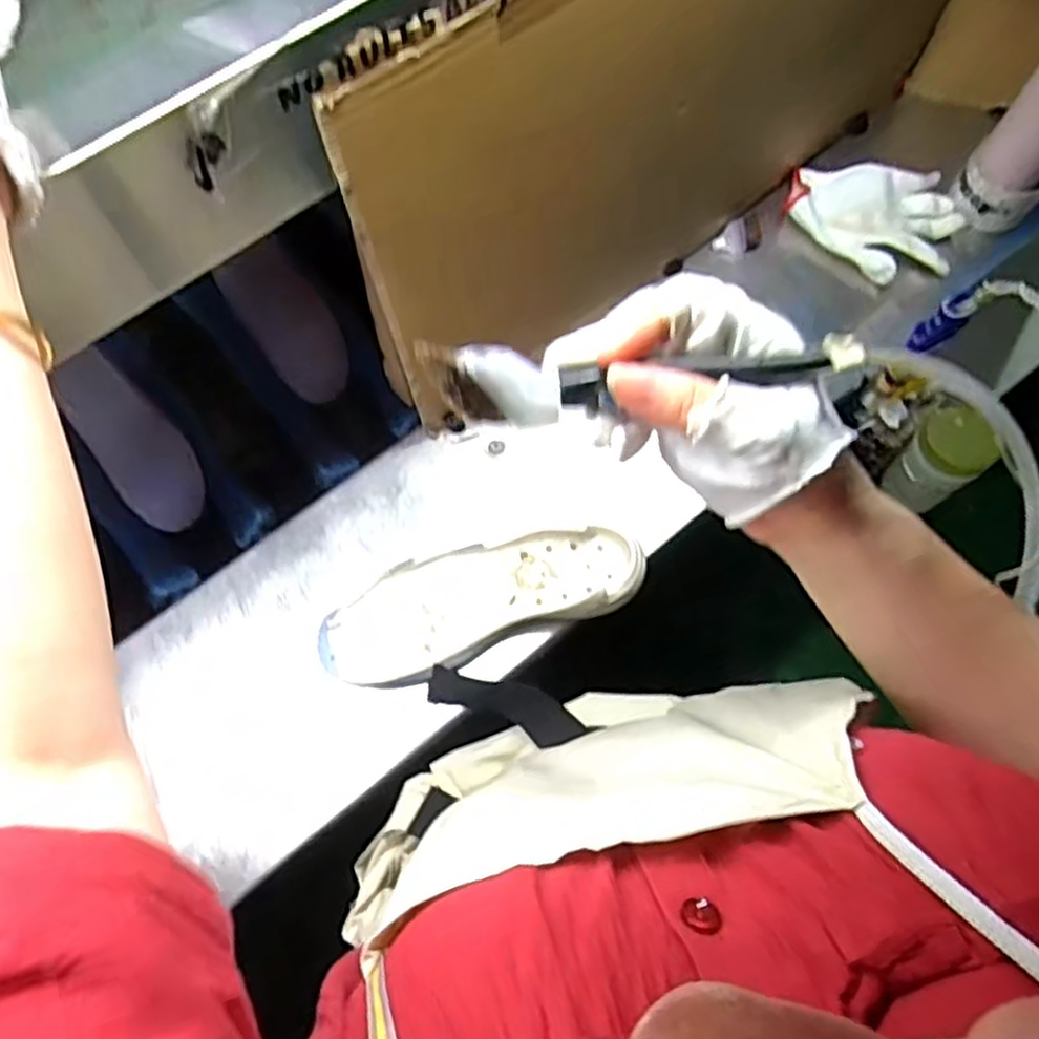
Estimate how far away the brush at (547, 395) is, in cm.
29.9
